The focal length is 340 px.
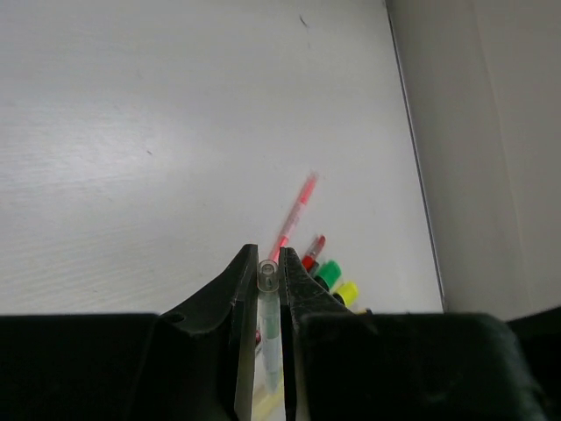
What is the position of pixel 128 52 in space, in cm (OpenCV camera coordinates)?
(-12.7, -13.5, 28.0)

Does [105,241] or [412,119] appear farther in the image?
[412,119]

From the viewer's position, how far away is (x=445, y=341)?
3.2 centimetres

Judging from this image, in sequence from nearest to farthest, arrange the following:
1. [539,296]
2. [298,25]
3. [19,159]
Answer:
1. [19,159]
2. [298,25]
3. [539,296]

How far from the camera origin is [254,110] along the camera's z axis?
37.1 cm

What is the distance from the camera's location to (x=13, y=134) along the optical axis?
22.2 centimetres

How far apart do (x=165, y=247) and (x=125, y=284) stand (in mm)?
42

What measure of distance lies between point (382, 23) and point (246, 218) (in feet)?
1.584

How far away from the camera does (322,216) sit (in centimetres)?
43.3

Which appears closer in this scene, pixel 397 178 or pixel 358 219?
pixel 358 219

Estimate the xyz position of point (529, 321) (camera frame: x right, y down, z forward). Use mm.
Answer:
(141, 60, 194)

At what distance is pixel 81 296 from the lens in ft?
0.786

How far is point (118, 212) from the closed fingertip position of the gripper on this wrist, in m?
0.166

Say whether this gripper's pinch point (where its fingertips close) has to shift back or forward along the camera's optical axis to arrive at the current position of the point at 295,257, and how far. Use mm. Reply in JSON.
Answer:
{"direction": "back", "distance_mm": 23}

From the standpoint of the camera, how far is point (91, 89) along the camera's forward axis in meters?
0.257

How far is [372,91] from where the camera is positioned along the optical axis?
0.557 m

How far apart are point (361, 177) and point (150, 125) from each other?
316 mm

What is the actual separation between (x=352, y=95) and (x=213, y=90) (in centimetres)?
25.4

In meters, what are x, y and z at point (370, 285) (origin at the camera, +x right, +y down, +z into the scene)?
(0.126, 0.101, 0.493)

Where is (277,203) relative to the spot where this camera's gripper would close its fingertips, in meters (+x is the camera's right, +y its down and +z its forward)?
(0.000, -0.029, 0.231)

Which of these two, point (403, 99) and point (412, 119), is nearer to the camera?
point (403, 99)

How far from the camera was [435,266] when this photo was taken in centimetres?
66.0

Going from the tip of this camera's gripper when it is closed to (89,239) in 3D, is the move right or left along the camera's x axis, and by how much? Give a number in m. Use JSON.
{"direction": "left", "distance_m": 0.134}

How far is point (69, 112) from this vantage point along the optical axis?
24.5 centimetres

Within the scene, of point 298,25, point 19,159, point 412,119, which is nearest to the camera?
point 19,159

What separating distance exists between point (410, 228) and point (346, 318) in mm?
608

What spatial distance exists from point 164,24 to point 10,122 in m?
0.156
